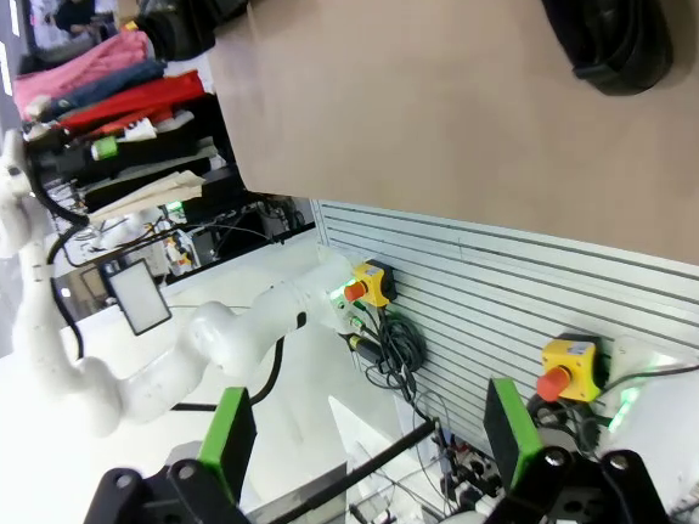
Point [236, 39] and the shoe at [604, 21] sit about 76.8 centimetres from each other.
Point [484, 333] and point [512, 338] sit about 6.9 centimetres from each other.
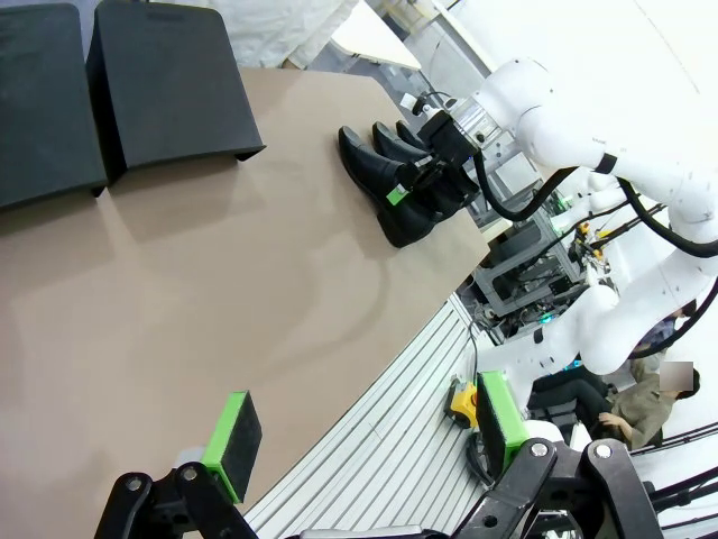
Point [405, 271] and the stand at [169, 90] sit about 50.7 centimetres from each other.
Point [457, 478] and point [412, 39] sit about 413.3 centimetres from each other.
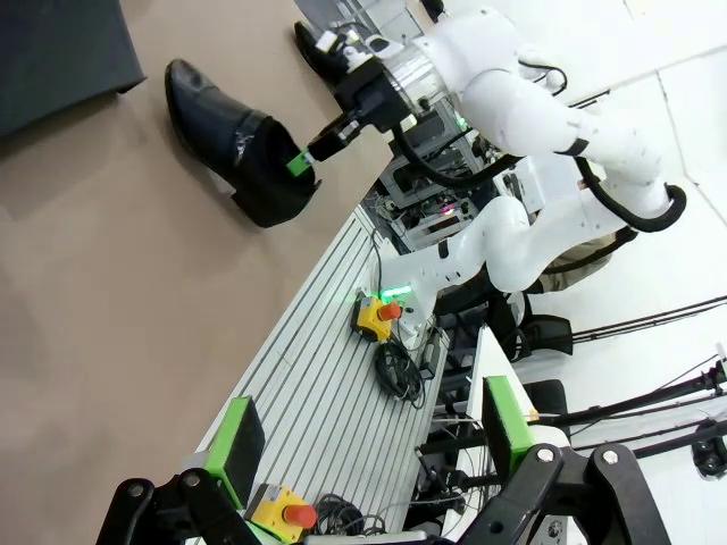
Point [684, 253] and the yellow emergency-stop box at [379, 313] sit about 286.3 centimetres from each other.
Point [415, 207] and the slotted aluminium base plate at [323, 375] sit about 245.2 centimetres from each other.
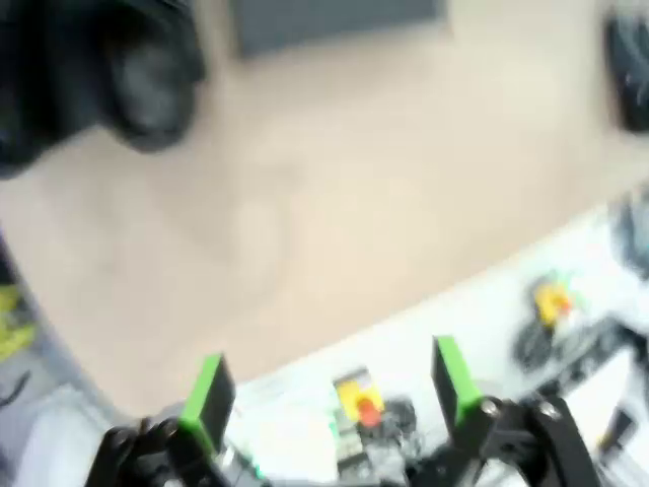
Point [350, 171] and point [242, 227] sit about 13.7 centimetres from each other.
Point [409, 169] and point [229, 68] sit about 23.8 centimetres from each other.
